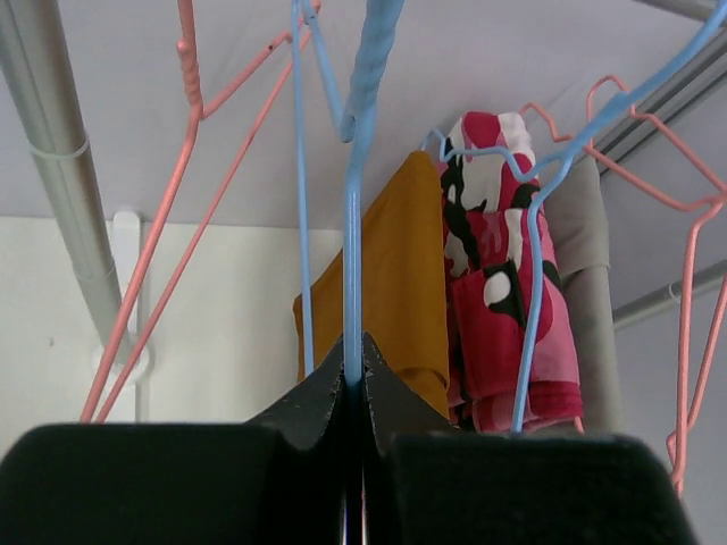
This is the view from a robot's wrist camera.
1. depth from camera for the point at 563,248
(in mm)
Somewhere near 394mm.
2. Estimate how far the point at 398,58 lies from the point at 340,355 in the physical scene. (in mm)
About 347mm apart.
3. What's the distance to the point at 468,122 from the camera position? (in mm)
The point at 468,122 sits about 449mm away.
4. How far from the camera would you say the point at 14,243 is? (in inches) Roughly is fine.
The depth is 20in.
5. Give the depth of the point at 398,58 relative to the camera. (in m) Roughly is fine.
Estimated at 0.39m.
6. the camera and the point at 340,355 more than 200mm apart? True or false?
false
